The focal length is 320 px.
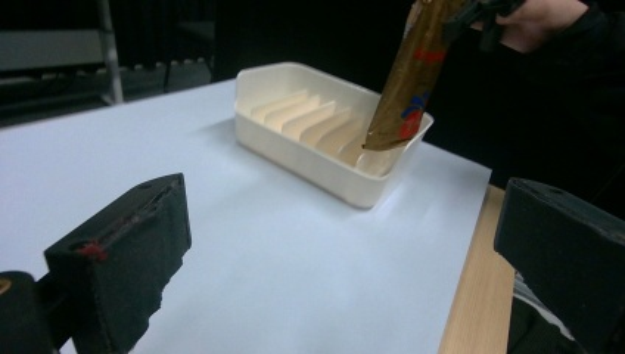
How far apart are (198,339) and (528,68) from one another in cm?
47.0

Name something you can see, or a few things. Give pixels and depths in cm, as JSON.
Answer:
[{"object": "slanted packet", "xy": [404, 81], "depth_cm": 32.1}]

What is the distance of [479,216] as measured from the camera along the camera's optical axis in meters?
0.445

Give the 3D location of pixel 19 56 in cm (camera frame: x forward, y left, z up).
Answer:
(133.0, 122.4, 50.4)

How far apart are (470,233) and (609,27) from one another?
271 millimetres

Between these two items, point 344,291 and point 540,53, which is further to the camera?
point 540,53

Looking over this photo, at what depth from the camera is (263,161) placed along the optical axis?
42.0 cm

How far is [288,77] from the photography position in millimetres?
487

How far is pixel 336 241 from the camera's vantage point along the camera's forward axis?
325 mm

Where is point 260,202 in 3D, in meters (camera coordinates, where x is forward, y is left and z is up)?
(0.350, 0.057, -0.028)

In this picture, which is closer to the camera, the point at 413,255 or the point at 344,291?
the point at 344,291

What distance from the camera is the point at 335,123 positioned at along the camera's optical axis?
1.394 ft

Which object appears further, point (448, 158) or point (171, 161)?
point (448, 158)

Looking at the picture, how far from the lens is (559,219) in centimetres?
6.9

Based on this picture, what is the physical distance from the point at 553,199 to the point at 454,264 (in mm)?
285

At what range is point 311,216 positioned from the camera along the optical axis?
349mm

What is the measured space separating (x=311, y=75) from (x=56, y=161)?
0.335m

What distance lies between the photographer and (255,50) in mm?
1346
